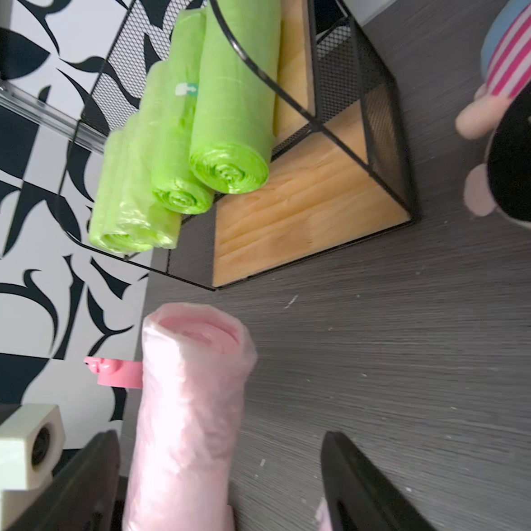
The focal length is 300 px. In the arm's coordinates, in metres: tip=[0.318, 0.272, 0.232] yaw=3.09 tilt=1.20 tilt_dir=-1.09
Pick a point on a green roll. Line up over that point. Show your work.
Green roll: pixel (233, 138)
Where the gripper would land: (470, 444)
Offset right in the image ≈ -0.006 m
Offset up in the image ≈ 0.141 m
Image right, in the arm's axes = (cos(yaw), sin(yaw)) = (cos(3.09), sin(3.09)) = (-0.999, 0.052)
Image up, in the arm's axes = (-sin(yaw), cos(yaw)) = (-0.052, -0.999)
Move = offset right * image right + offset up * image up = -0.006 * (-0.999, 0.052) + 0.141 * (-0.052, -0.999) = (-0.001, -0.141) m
Goal = tip + move = (0.318, 0.272) + (-0.001, -0.141) = (0.317, 0.131) m
Distance to move = sqrt((-0.001)^2 + (-0.141)^2) = 0.141 m
Lined up before moving (within 0.02 m)? 0.141 >= 0.02, so no
